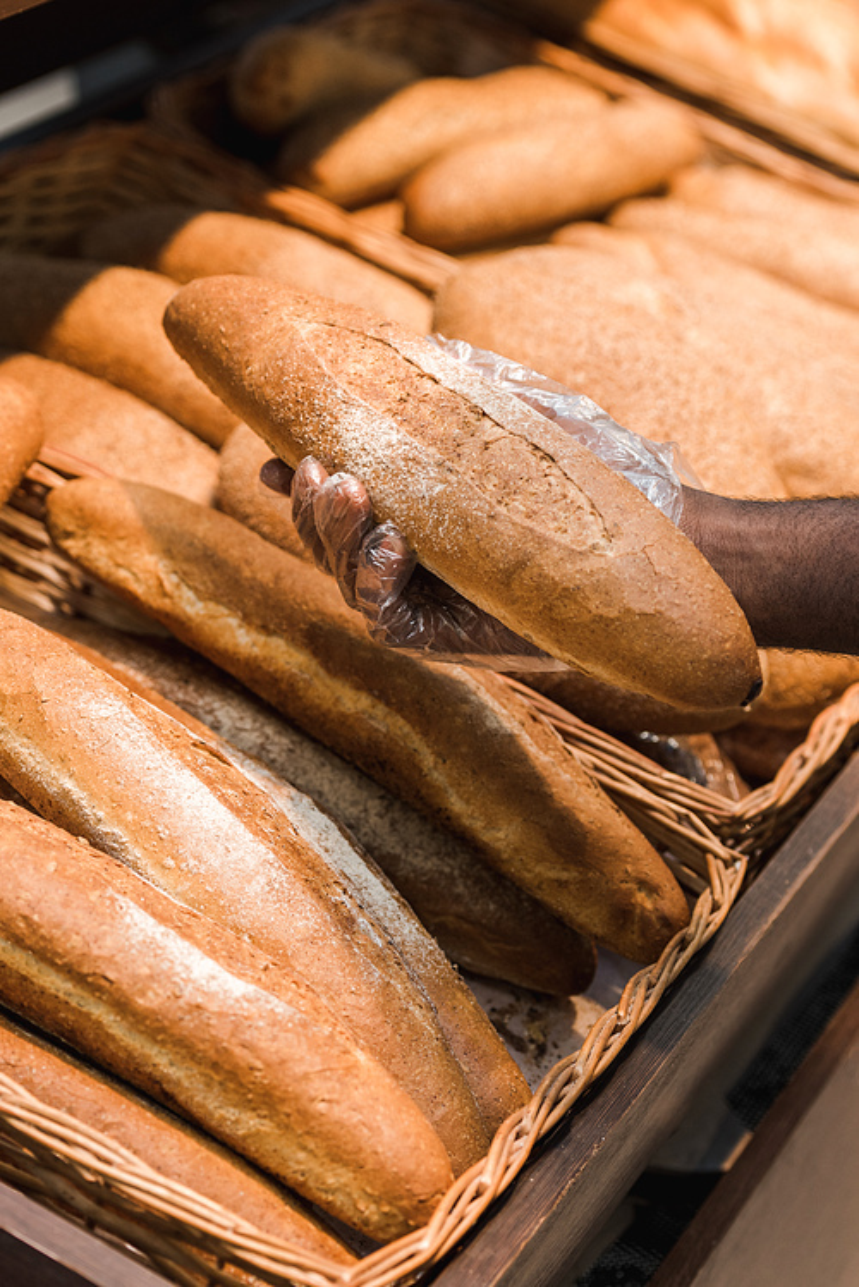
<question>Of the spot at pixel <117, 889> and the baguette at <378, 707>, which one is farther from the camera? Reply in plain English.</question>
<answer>The baguette at <378, 707>, I'd say.</answer>
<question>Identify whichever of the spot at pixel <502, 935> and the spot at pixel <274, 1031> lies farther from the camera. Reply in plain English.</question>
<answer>The more distant is the spot at pixel <502, 935>.</answer>
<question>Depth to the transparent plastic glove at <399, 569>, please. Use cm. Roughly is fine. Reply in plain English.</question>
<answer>60 centimeters or so.</answer>
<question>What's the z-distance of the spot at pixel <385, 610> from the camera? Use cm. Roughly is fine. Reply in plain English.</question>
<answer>62 centimeters or so.</answer>
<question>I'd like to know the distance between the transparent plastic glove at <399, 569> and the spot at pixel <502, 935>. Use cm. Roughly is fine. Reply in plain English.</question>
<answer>I get 20 centimeters.</answer>
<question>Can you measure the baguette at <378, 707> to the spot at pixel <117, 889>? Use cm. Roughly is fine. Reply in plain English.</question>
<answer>I get 17 centimeters.</answer>
